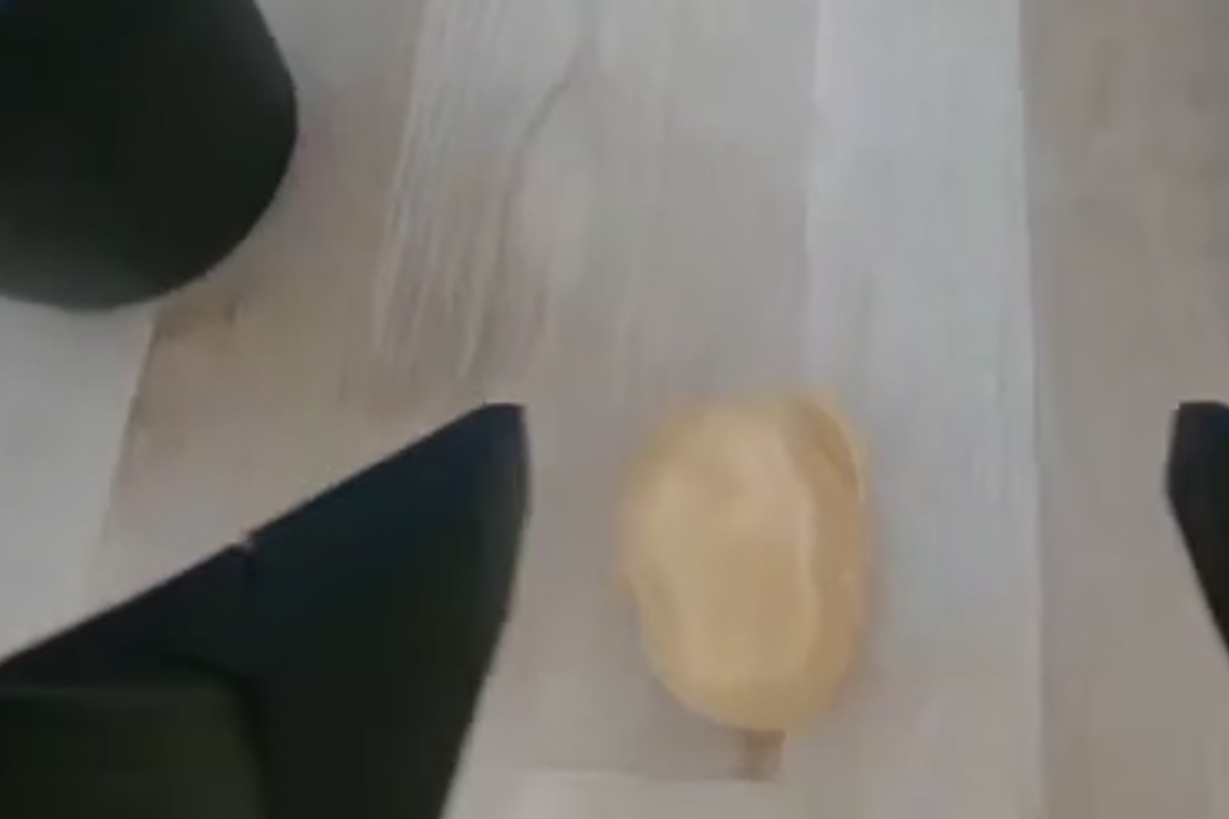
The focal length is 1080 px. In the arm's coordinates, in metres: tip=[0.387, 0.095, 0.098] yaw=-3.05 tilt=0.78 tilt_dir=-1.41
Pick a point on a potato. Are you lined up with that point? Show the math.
Potato: pixel (741, 501)
Spot straight below the gripper: (856, 576)
Offset right in the image ≈ -0.018 m
Offset up in the image ≈ 0.011 m
Image right, in the arm's axes = (cos(yaw), sin(yaw)) = (cos(-3.05), sin(-3.05)) = (-0.996, -0.091)
Image up, in the arm's axes = (-sin(yaw), cos(yaw)) = (0.091, -0.996)
Move = offset right × image right + offset up × image up = -0.018 × (-0.996, -0.091) + 0.011 × (0.091, -0.996) = (0.019, -0.009) m
Target = tip + move = (0.387, 0.095) + (0.019, -0.009) = (0.406, 0.086) m
Distance to move = √(0.019² + (-0.009)²) = 0.021 m
Lined up (within 0.02 m)? 0.021 ≥ 0.02, so no
